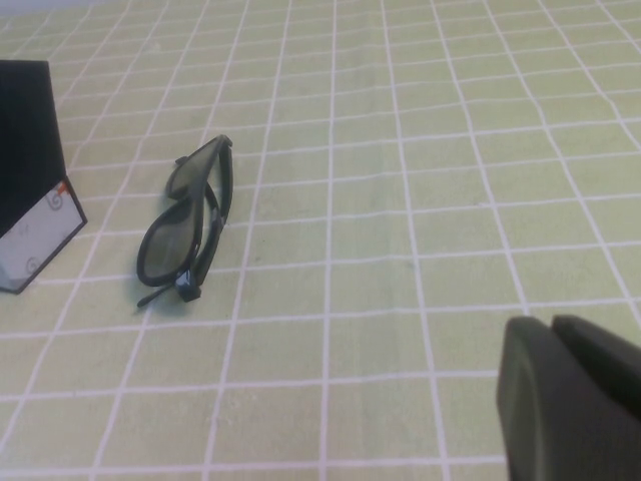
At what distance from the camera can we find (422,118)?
446 millimetres

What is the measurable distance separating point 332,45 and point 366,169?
20.6 centimetres

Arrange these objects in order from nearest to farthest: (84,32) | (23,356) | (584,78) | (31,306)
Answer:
(23,356) < (31,306) < (584,78) < (84,32)

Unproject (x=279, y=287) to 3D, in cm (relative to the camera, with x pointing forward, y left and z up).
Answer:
(33.2, 2.1, -1.9)

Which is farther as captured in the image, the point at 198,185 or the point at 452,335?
the point at 198,185

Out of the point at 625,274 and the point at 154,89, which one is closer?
the point at 625,274

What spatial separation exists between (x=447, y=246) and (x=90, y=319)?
20.0 cm

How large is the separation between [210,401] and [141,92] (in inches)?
13.45

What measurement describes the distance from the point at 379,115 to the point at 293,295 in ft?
0.619

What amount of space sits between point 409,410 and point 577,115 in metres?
0.272

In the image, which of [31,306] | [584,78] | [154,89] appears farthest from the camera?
[154,89]

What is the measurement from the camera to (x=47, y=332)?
0.326 m

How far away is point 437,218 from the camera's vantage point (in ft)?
1.190

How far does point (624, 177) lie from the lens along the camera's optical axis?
14.77 inches

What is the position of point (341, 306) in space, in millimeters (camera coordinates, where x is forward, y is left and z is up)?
(317, -12, -28)

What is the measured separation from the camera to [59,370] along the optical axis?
305 millimetres

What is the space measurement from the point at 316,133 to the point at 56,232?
19.0cm

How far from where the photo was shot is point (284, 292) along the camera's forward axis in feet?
1.078

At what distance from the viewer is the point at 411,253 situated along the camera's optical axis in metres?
0.343

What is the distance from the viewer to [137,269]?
1.118 ft

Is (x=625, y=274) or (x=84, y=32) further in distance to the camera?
(x=84, y=32)

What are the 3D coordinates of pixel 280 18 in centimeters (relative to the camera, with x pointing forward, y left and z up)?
(62.5, 3.8, 24.0)

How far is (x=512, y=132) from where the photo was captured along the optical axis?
1.386 ft
